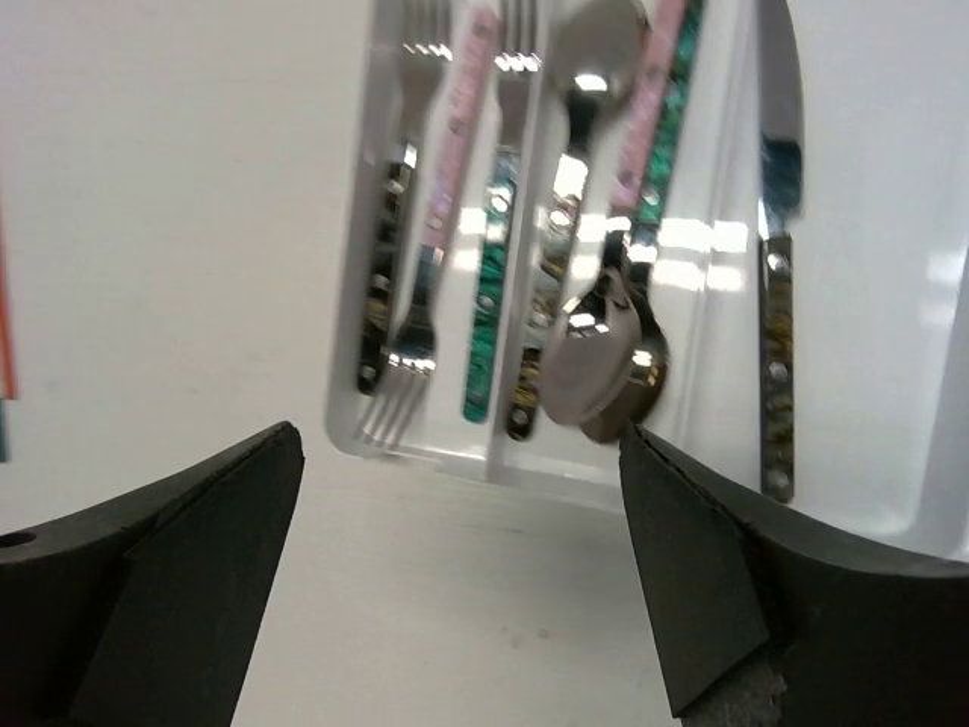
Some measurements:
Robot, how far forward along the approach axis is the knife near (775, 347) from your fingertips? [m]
0.088

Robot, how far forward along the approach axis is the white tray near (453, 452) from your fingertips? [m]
0.076

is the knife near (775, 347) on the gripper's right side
Yes.

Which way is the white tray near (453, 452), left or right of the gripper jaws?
left

